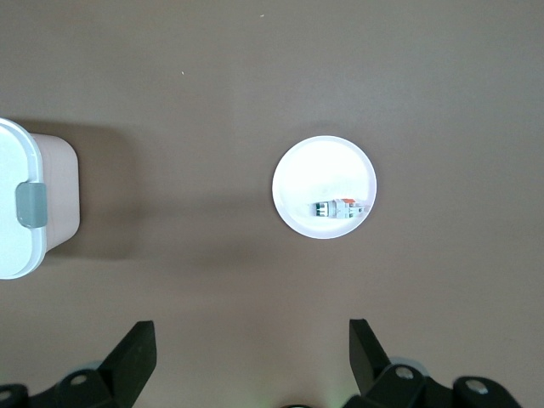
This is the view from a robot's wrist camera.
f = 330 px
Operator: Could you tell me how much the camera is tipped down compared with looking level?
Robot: 80°
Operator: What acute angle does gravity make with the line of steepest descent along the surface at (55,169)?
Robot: 13°
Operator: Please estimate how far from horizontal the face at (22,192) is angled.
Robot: 8°
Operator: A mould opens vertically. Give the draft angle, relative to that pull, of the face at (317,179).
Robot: 88°
